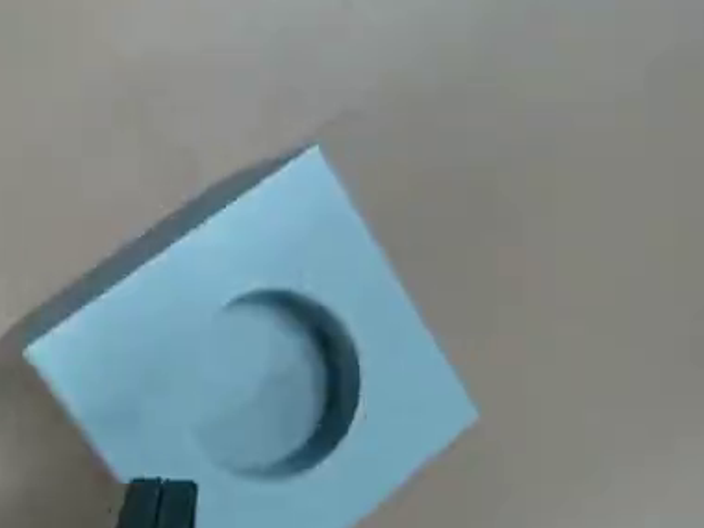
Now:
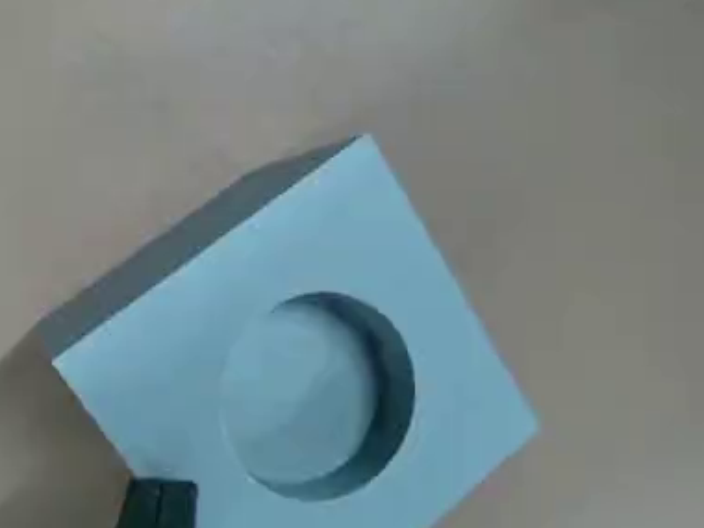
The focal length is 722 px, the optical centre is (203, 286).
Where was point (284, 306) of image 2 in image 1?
[238, 301]
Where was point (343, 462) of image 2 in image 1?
[295, 447]
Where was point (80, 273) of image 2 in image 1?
[57, 277]
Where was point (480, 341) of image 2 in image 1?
[421, 334]
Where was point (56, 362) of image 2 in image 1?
[26, 353]
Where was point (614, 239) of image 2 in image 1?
[564, 243]
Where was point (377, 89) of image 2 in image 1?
[336, 104]
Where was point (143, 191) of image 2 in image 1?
[116, 200]
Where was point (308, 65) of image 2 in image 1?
[271, 82]
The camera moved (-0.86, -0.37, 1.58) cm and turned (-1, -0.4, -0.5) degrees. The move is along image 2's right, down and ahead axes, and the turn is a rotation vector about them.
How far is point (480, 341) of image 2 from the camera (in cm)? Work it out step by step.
Match in image 1: (421, 334)
Lens distortion: small
Without the rotation = (421, 334) rotated by (1, 0.4, 0.5) degrees = (426, 323)
Shift in x = 426 - 480 = -54 px
Pixels from centre = 426 - 203 = 223 px
Depth = (focal length * move right - pixels from centre * move ahead) / shift = (722 * (-0.86) - 223 * 1.58) / (-54) = (-620.92 - 352.34) / (-54) = -973.26 / (-54) = 18.0 cm
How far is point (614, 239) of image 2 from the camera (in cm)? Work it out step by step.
Match in image 1: (564, 243)
Lens distortion: small
Without the rotation = (564, 243) rotated by (1, 0.4, 0.5) degrees = (571, 233)
Shift in x = 571 - 614 = -43 px
Pixels from centre = 571 - 203 = 368 px
Depth = (focal length * move right - pixels from centre * move ahead) / shift = (722 * (-0.86) - 368 * 1.58) / (-43) = (-620.92 - 581.44) / (-43) = -1202.36 / (-43) = 28.0 cm
